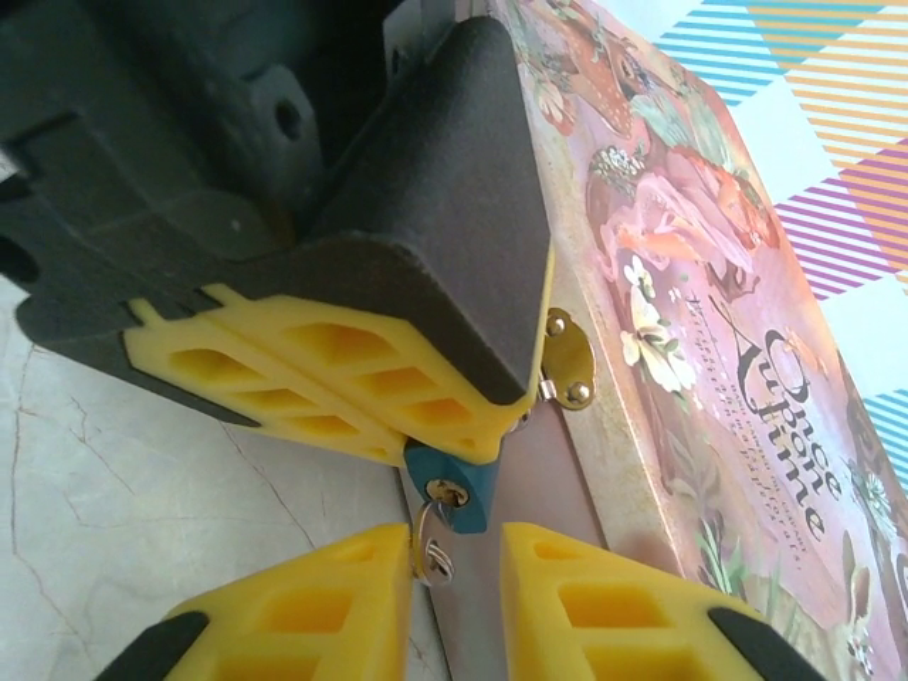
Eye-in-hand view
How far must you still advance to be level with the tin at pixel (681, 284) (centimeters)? 8.4
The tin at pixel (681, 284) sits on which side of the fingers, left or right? right
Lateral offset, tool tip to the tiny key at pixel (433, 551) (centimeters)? 0.4 left
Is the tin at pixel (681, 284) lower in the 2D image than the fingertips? no
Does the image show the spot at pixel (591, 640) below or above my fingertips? below
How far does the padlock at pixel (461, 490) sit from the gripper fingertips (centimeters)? 1.1
